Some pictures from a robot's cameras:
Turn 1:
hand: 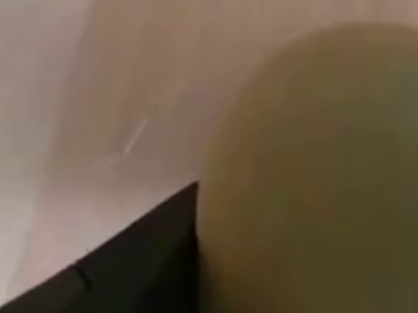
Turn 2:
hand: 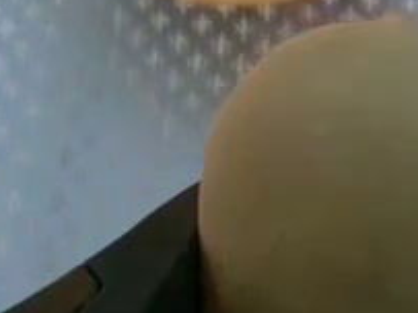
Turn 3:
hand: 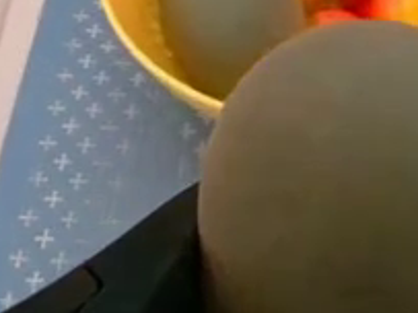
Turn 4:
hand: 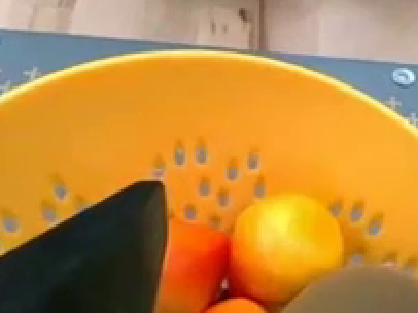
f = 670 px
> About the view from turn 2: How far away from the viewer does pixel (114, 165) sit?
0.236 metres
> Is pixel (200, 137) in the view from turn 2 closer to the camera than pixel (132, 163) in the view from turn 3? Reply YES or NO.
YES
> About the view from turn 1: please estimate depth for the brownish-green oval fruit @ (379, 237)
0.073 metres
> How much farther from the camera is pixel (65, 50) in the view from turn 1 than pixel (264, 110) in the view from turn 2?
0.024 metres
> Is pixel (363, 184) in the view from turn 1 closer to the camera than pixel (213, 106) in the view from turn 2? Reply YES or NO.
YES
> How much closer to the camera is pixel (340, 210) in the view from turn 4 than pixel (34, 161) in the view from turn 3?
0.088 metres
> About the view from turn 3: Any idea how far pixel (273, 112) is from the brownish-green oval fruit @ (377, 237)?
0.019 metres
